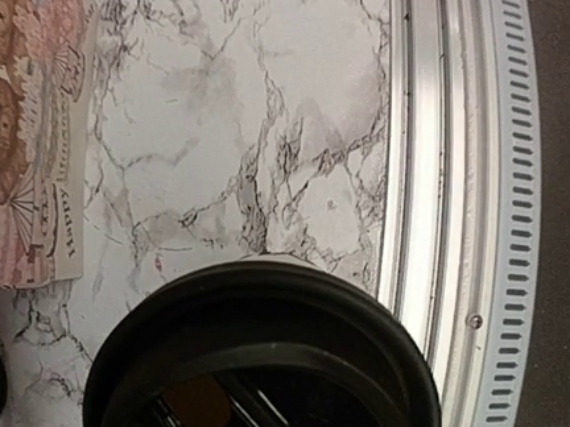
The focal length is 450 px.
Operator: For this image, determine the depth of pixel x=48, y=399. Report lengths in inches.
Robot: Roughly 10.7 in.
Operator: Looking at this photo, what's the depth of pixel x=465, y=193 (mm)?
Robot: Roughly 301 mm.
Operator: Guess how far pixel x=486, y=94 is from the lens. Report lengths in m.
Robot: Roughly 0.309 m.
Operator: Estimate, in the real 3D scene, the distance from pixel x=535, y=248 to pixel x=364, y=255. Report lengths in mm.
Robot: Roughly 136 mm.
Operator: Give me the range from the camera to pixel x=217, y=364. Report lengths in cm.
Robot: Roughly 7.7 cm.
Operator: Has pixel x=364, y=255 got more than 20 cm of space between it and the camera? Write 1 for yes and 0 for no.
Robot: 1
